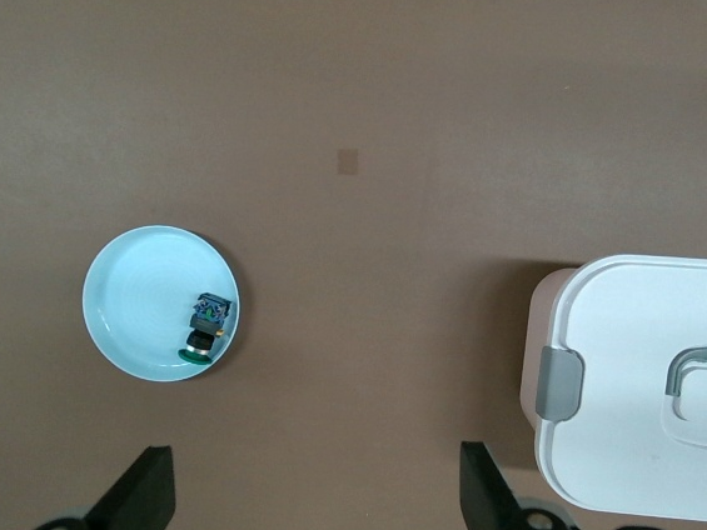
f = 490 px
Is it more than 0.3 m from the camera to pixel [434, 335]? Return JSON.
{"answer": true}

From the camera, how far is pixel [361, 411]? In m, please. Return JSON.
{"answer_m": 0.590}

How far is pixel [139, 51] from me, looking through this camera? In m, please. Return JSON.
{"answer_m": 0.560}

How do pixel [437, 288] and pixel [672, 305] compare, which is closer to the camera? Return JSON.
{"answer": "pixel [672, 305]"}

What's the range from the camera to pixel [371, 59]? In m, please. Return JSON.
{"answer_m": 0.557}

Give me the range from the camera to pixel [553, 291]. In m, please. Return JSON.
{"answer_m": 0.455}

